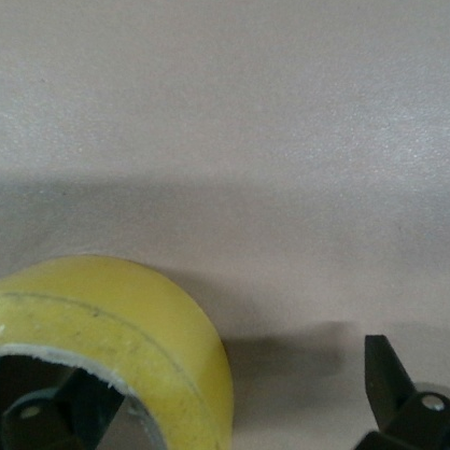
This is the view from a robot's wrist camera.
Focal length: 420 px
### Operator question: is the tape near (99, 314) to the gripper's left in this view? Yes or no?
Yes.

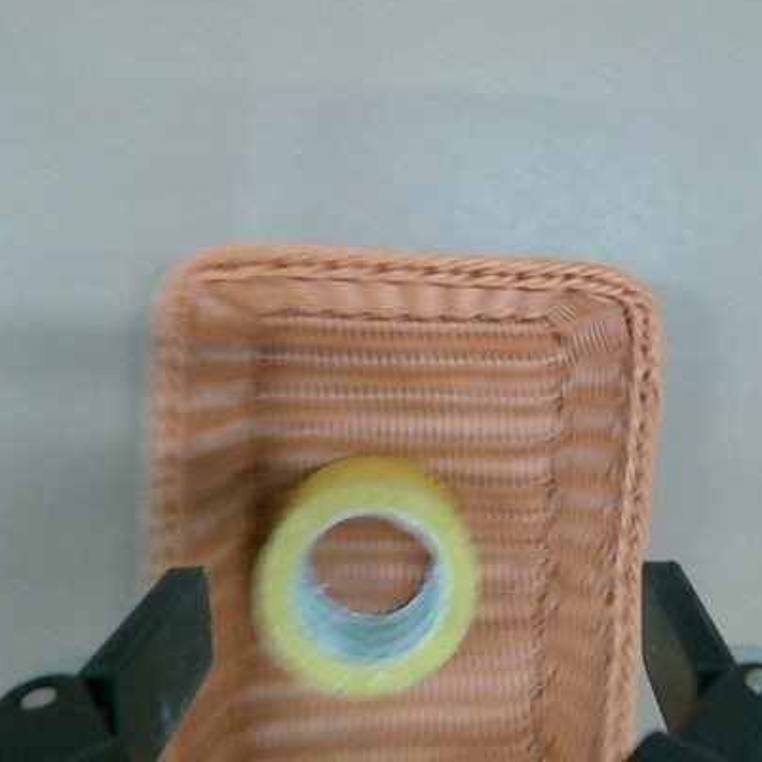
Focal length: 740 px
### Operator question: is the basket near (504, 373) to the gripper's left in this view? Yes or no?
No.

